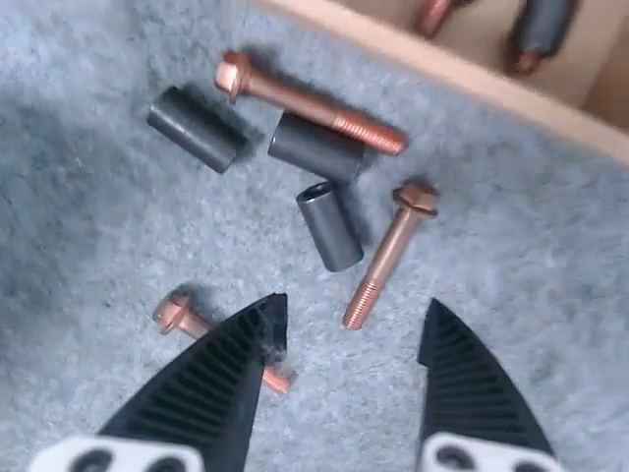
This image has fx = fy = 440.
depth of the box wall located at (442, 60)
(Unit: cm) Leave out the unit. 10.7
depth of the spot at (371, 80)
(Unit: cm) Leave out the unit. 17.3
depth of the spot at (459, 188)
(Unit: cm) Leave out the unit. 18.9
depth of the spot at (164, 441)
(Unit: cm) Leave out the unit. 8.0
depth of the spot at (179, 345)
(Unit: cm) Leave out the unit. 21.8
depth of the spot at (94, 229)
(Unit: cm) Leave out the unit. 19.4
